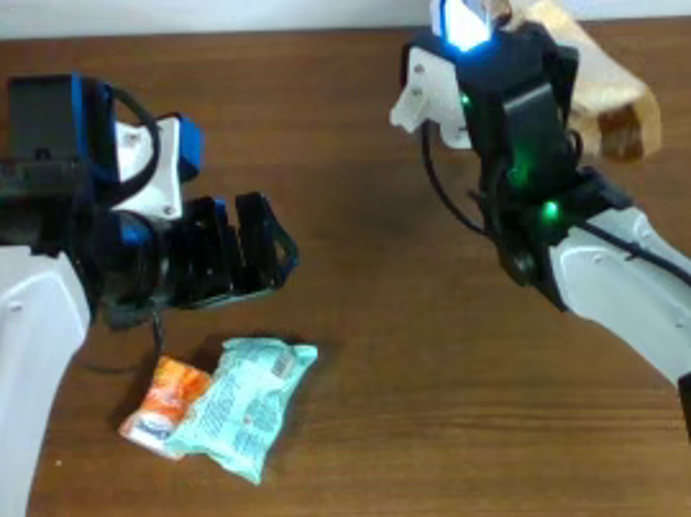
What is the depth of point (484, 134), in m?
0.765
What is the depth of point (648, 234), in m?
0.701
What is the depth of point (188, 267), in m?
0.753
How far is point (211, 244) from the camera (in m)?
0.756
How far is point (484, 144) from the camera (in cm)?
77.3
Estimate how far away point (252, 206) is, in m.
0.775
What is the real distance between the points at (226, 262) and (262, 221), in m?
0.037
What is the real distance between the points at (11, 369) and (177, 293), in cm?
24.0
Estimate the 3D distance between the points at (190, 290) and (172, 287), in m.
0.017
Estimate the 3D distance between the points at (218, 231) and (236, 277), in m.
0.032
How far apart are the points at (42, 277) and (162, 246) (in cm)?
16.9
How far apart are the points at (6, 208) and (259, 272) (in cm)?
19.9
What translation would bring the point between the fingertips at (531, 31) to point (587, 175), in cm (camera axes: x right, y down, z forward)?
3.2, 14.1, -14.7
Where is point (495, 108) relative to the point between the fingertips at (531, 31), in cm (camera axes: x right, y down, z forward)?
-3.1, 10.8, -19.9
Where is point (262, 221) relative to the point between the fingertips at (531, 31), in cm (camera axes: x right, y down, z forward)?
-18.3, 17.6, -17.4
